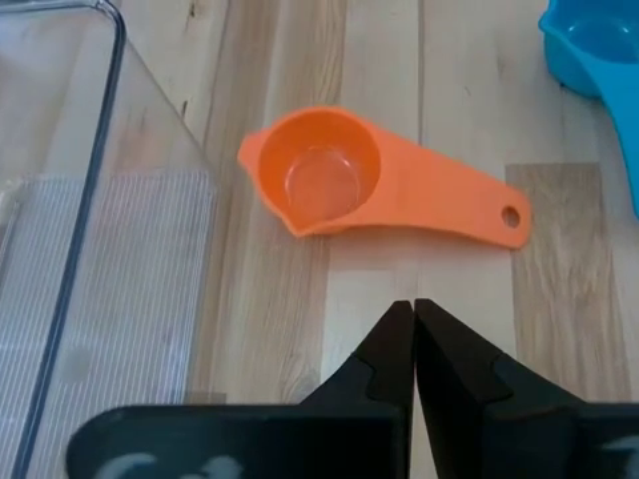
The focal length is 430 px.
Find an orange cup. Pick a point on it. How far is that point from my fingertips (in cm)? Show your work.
Where the fingertips would meet: pixel (411, 319), depth ≈ 11.0 cm
Orange cup: pixel (342, 174), depth ≈ 21.8 cm
Forward = object depth - fingertip depth = 21.8 - 11.0 = 10.8 cm
Right of the fingertips ≈ -2.5 cm
Down from the fingertips ≈ -5.4 cm
Straight-line distance = √(forward² + right² + down²) = √(10.8² + (-2.5)² + (-5.4)²) = 12.3 cm
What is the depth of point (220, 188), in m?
0.230
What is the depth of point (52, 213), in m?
0.237
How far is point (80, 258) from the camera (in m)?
0.226
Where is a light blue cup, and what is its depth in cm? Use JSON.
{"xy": [621, 41], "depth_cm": 22.1}
